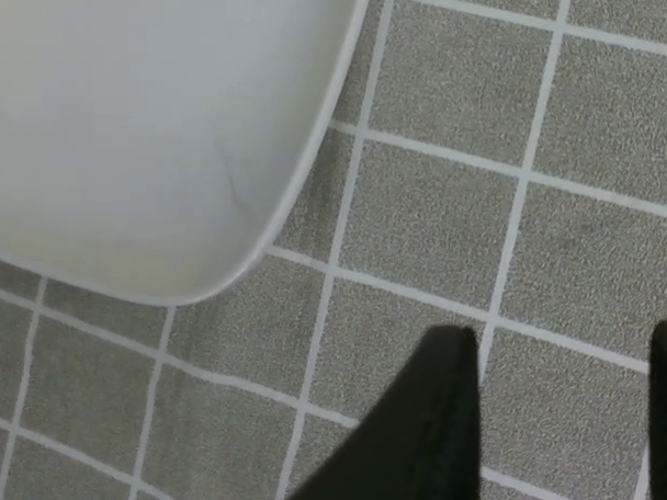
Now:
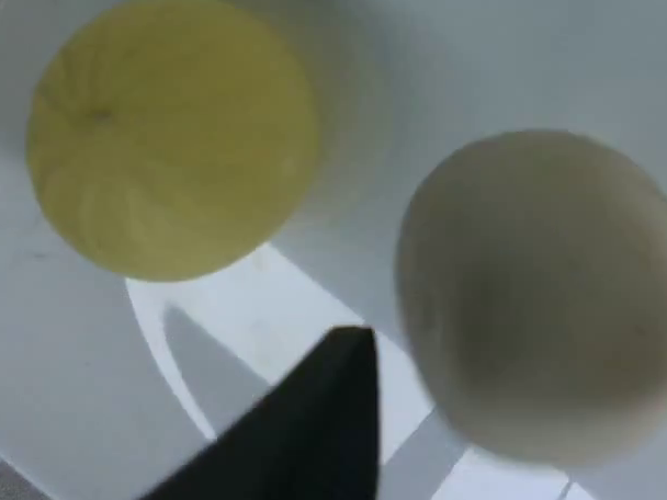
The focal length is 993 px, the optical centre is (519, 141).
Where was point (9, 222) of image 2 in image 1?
out of view
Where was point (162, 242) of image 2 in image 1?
out of view
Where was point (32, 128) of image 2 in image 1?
out of view
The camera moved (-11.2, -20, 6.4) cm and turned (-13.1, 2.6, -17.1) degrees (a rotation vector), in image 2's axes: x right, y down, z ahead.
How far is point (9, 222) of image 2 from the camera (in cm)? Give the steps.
Match in image 1: out of view, so can't triangulate
Estimated depth: about 23.9 cm
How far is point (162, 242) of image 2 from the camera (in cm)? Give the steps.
Match in image 1: out of view, so can't triangulate
Estimated depth: about 18.7 cm
